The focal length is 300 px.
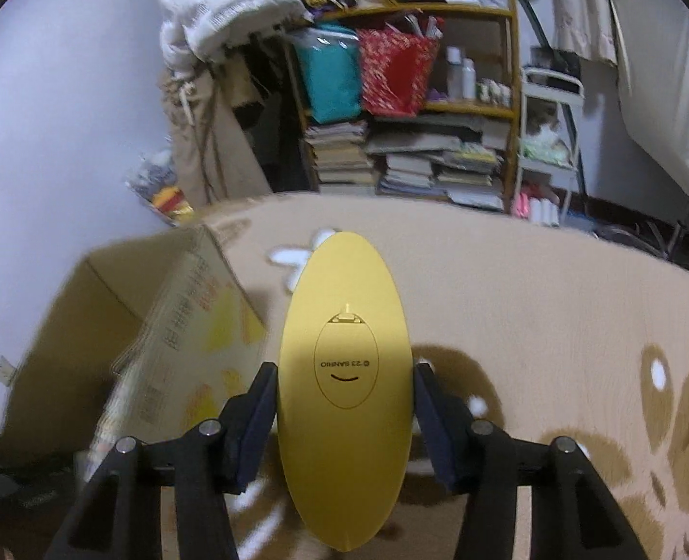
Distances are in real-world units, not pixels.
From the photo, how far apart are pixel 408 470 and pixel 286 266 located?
0.212m

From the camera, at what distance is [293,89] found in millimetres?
808

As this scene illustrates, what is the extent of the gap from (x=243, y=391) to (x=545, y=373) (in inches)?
8.40

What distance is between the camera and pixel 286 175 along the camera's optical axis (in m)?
1.094

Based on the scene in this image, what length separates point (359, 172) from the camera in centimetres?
95.2

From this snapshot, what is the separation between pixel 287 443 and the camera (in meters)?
0.100

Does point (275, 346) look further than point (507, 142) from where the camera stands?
No

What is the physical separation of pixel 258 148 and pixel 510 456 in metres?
1.115

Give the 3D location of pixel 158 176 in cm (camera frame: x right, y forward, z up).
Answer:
(-64.4, 84.8, 36.7)

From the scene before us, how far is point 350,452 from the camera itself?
97 millimetres

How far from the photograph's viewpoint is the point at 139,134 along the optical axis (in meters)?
0.836

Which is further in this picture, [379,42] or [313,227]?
[379,42]

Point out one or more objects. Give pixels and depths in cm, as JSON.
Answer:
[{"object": "cluttered shelf", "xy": [419, 92], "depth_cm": 66.4}, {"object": "white cart", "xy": [549, 132], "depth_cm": 65.3}, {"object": "tan patterned rug", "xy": [540, 310], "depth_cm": 21.0}, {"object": "cardboard box", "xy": [103, 320], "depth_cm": 19.1}]

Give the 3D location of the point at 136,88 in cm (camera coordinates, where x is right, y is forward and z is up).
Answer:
(-78.7, 74.9, 74.0)

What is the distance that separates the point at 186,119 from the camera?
75.2 cm

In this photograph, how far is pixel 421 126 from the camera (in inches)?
33.73

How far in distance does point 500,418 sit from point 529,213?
911mm
